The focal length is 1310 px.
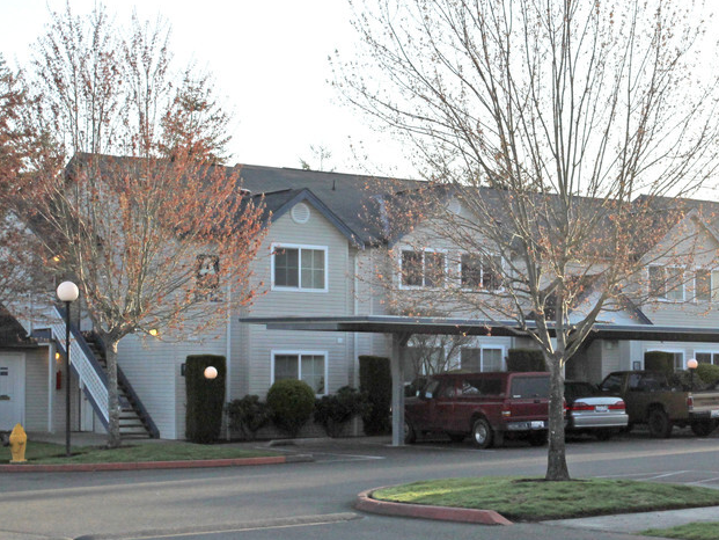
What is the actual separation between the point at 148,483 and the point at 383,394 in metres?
14.6

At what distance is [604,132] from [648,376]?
60.9 ft

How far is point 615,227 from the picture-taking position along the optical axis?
656 inches

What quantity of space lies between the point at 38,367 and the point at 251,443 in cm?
793

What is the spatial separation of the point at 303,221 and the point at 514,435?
8211 millimetres

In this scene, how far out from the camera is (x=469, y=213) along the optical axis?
732 inches

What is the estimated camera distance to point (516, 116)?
16613 millimetres

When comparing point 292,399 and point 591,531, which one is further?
point 292,399

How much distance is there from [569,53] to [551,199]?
6.28 feet

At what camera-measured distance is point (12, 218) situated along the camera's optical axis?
108 ft

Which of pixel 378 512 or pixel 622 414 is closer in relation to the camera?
pixel 378 512

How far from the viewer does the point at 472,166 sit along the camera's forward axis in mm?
17104

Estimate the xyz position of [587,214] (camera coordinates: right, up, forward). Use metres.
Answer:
(2.95, 0.71, 16.86)

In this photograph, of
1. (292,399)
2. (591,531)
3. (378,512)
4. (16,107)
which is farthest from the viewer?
(292,399)

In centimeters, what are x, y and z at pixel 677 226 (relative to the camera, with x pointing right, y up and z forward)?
(435, 59, 1768)

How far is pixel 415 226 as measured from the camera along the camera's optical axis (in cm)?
1815

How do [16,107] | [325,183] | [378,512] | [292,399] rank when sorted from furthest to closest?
[325,183] > [292,399] > [16,107] > [378,512]

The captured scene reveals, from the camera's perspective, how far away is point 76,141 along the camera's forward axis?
2767cm

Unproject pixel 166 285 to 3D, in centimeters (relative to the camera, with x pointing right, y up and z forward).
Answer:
(-405, -33, 2820)

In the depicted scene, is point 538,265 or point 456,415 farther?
point 456,415

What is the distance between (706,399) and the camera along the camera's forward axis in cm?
3294

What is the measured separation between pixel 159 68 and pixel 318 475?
1000 cm

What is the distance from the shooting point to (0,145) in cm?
3058
